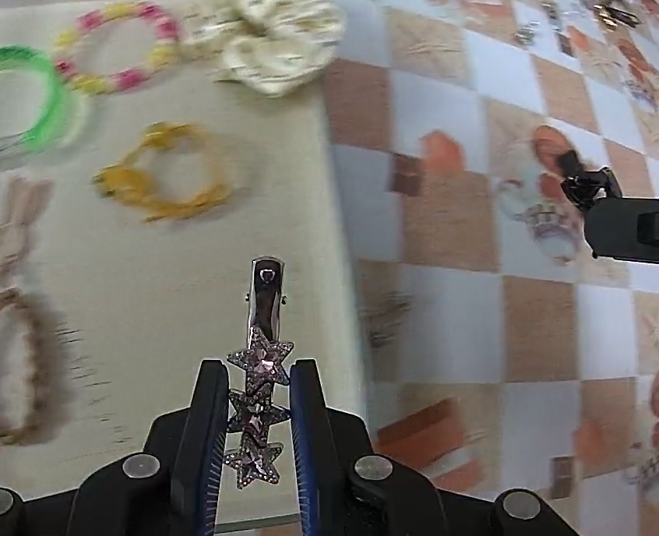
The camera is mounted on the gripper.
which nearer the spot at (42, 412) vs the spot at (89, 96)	The spot at (42, 412)
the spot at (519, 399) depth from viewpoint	10 in
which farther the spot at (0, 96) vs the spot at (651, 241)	The spot at (0, 96)
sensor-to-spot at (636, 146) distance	14 in
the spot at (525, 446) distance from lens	10 in
